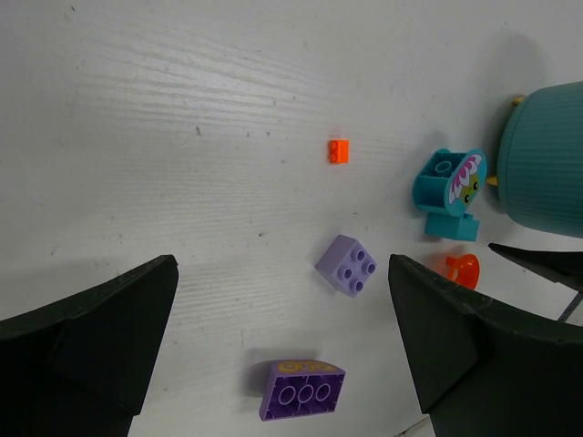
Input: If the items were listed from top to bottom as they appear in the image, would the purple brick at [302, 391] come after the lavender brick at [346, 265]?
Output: Yes.
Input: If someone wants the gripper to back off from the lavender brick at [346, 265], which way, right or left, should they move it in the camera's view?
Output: Left.
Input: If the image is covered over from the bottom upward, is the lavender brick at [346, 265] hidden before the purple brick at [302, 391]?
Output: No.
